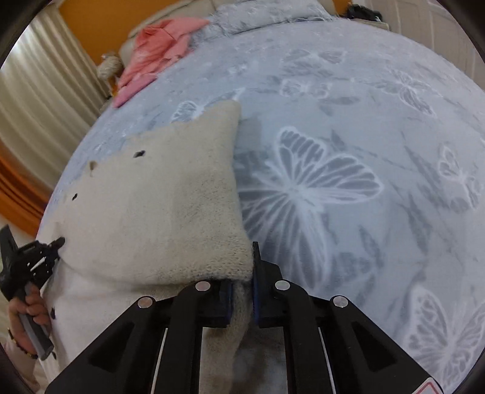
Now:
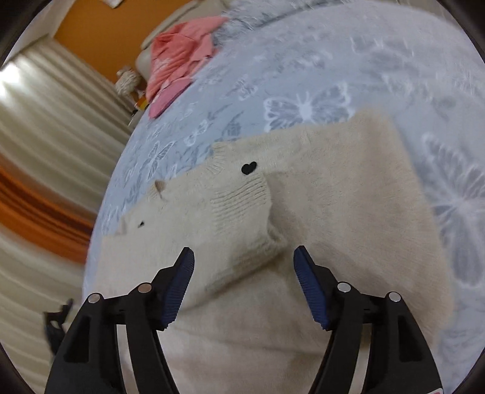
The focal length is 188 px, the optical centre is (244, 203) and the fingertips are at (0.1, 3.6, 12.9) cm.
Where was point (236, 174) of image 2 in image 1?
[130, 158]
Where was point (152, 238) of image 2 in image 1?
[77, 208]
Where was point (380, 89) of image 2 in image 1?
[270, 91]
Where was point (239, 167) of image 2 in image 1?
[133, 154]
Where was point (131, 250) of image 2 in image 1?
[64, 217]
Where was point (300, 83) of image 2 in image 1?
[212, 88]
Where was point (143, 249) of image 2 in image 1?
[70, 216]
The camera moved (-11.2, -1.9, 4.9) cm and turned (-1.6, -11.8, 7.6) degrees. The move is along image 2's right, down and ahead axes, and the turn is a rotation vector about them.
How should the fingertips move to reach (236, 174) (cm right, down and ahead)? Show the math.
Match in image 1: (130, 158)
Lens distortion: too large to triangulate
Depth by eye ≈ 21.6 cm
Right of the camera = (x - centre x) · depth / focal length = (236 - 244) · 21.6 / 188 = -0.9 cm
Down from the camera = (y - centre y) · depth / focal length = (174 - 203) · 21.6 / 188 = -3.3 cm
Offset = (right, down, depth) - fingertips = (-0.9, -3.3, 21.6) - (0.1, 3.6, 12.9) = (-1.0, -6.9, 8.7) cm
Between the fingers? no
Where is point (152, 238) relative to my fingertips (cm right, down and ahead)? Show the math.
Match in image 1: (77, 208)
Lens distortion: too large to triangulate
Depth by eye ≈ 25.8 cm
Right of the camera ≈ -13.9 cm
Down from the camera ≈ 5.3 cm
Offset = (right, down, depth) - fingertips = (-13.9, 5.3, 25.8) - (0.1, 3.6, 12.9) = (-14.0, 1.7, 12.9) cm
Between the fingers? no
